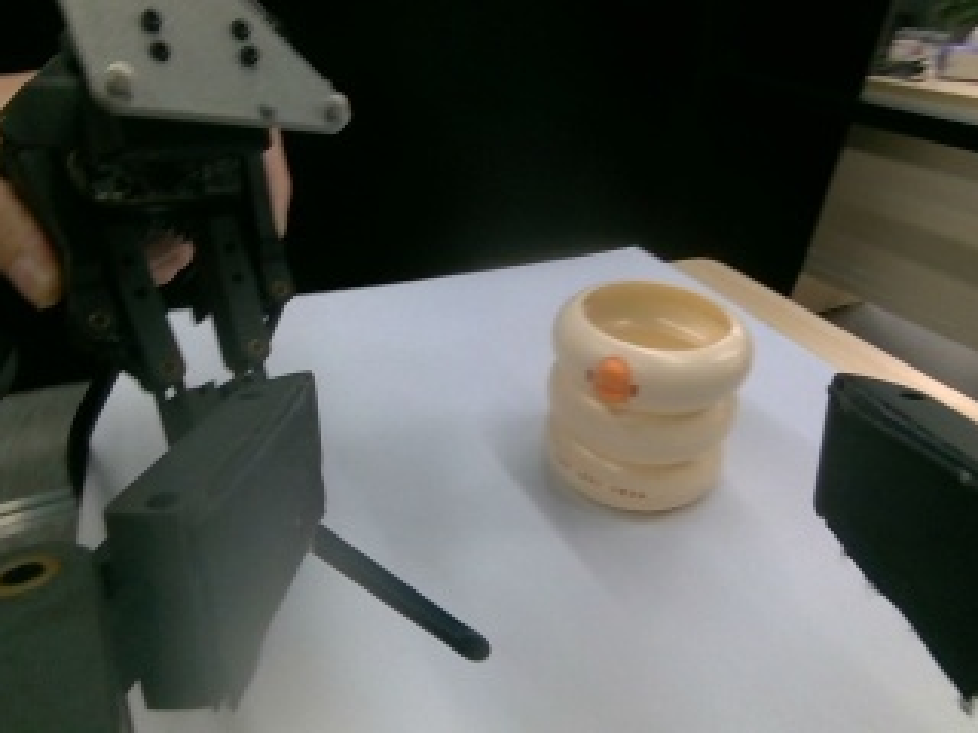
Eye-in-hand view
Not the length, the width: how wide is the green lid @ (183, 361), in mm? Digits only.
No green lid visible.

